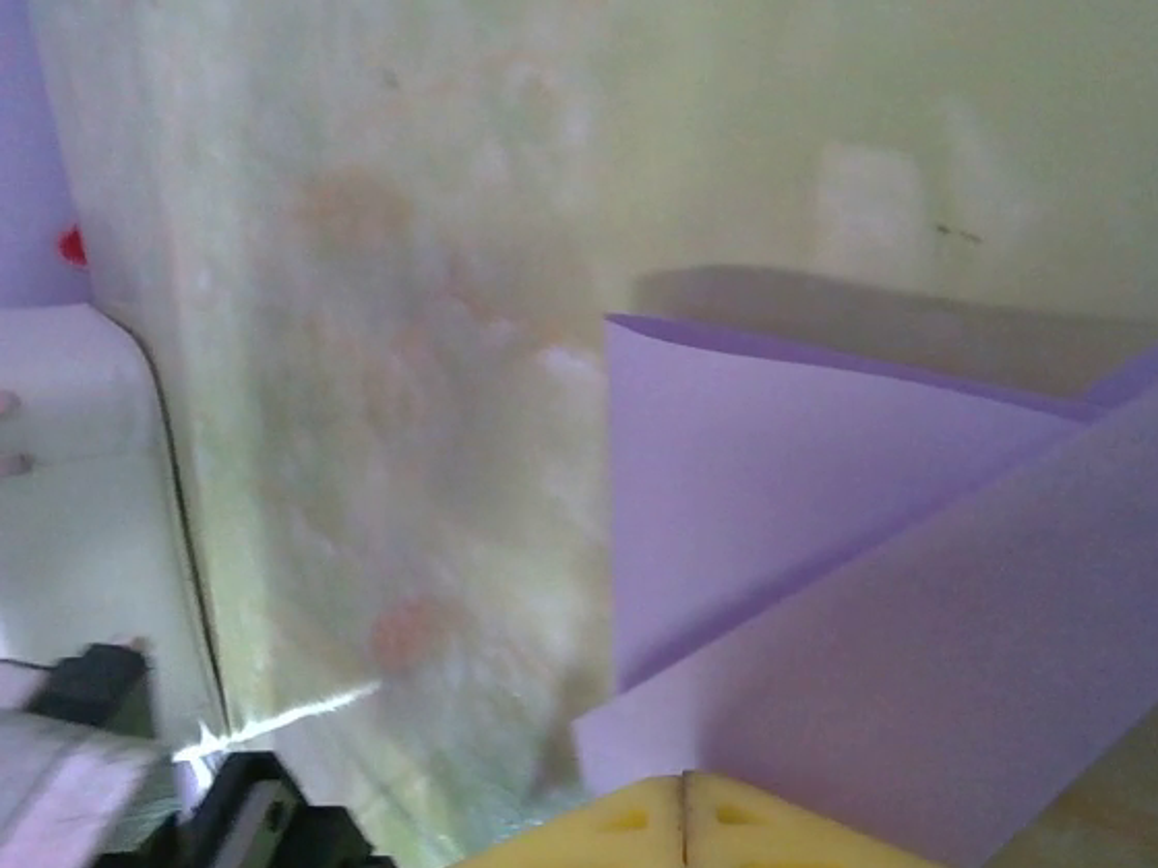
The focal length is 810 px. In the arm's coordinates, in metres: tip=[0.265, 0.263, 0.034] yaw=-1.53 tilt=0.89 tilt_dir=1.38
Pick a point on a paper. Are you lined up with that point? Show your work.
Paper: pixel (1041, 610)
Going straight down, the gripper lands at: (766, 767)
Offset right in the picture ≈ 0.030 m
Offset up in the picture ≈ 0.029 m
Picture right, in the arm's axes = (cos(yaw), sin(yaw)) = (cos(-1.53), sin(-1.53)) = (0.041, -0.999)
Picture up, in the arm's axes = (-sin(yaw), cos(yaw)) = (0.999, 0.041)
Move = offset right * picture right + offset up * picture up = 0.030 * (0.041, -0.999) + 0.029 * (0.999, 0.041) = (0.030, -0.029) m
New position = tip + move = (0.265, 0.263) + (0.030, -0.029) = (0.295, 0.234) m
Distance to move = sqrt(0.030^2 + (-0.029)^2) = 0.042 m
Lined up (within 0.02 m)? 0.042 >= 0.02, so no
